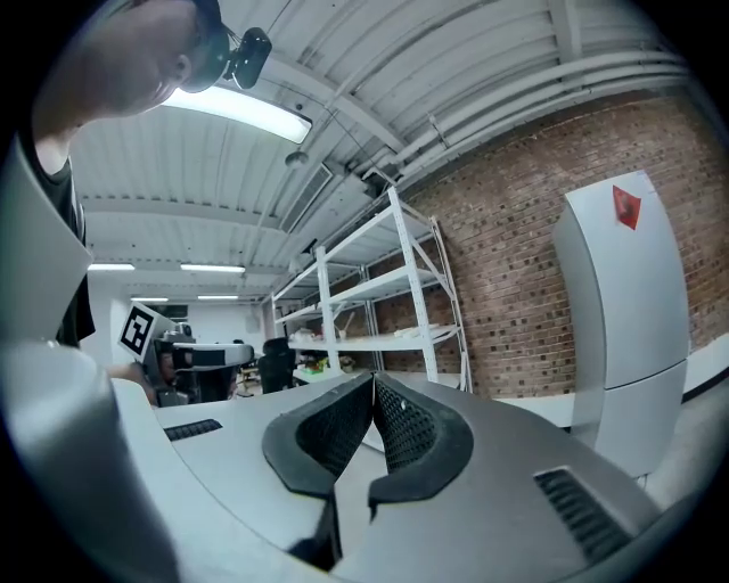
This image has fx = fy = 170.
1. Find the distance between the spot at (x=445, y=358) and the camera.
approximately 1428 mm
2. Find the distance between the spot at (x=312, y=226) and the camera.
approximately 2228 mm
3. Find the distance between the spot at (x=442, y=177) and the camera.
approximately 1437 mm
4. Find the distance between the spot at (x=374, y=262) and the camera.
approximately 2028 mm
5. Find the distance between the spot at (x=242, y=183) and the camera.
approximately 1551 mm
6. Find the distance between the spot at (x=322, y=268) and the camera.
approximately 1652 mm
